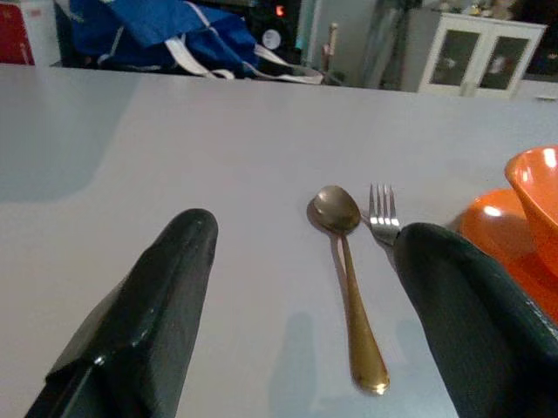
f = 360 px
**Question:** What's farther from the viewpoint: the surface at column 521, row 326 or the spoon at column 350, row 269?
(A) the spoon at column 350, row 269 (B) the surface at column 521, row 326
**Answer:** A

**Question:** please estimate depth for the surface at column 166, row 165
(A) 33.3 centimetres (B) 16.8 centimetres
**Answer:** A

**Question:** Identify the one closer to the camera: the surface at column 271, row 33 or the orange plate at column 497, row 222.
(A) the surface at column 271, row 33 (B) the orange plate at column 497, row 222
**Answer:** B

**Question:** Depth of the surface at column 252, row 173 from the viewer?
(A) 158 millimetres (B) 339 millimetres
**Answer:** B

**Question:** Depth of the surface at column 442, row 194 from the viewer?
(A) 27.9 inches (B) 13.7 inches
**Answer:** B

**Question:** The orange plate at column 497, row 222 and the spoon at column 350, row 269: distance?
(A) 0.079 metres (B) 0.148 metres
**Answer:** B

